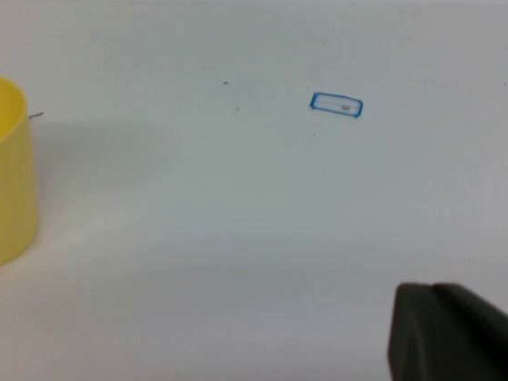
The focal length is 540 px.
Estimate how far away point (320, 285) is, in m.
0.30
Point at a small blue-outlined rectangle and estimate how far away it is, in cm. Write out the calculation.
Pixel: (335, 105)
Edge pixels: (312, 99), (362, 109)
Apparent size = sqrt((362 - 312)^2 + (109 - 99)^2) = 51 px
True size ≈ 3.9 cm
Distance = focal length * true size / apparent size = 540 * 3.9 / 51 = 41.3 cm
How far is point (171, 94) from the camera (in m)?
0.42
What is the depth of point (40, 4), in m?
0.52
